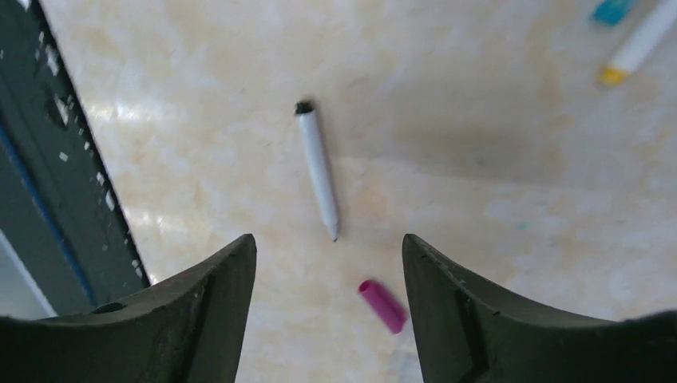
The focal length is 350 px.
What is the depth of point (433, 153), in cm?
17.3
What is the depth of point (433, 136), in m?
0.169
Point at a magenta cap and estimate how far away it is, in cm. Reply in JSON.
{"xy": [382, 306], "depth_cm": 22.4}
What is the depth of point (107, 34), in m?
0.179
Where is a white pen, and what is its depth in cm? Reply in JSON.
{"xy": [318, 167], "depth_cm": 19.0}
